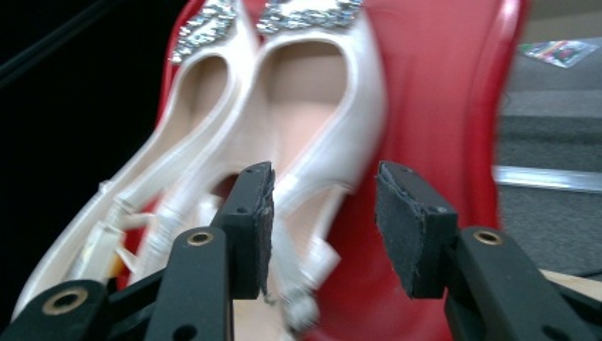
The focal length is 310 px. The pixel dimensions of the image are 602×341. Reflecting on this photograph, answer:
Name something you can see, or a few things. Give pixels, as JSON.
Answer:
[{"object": "red shelf", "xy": [439, 107]}]

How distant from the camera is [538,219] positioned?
3.725 ft

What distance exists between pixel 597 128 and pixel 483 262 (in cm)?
171.9

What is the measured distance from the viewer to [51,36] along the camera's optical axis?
101.7cm

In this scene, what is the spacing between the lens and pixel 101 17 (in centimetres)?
111.3

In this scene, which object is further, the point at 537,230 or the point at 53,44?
the point at 537,230

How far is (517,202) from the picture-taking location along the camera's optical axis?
1.205 metres

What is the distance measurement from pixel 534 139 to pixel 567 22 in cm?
46.9

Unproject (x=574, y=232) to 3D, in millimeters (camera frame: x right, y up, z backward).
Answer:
(955, -217, -1068)

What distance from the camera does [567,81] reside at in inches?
58.66

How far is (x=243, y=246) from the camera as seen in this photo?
0.075 metres

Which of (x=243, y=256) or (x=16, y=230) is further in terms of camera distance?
(x=16, y=230)

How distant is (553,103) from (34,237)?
220.6cm

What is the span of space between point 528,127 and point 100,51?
1823mm

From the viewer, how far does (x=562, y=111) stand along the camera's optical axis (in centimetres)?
138.9

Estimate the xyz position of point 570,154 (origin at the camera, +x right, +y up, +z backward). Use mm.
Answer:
(1100, 65, -1248)

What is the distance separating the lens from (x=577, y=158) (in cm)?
122.6

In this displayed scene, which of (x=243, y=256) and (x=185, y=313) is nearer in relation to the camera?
(x=185, y=313)
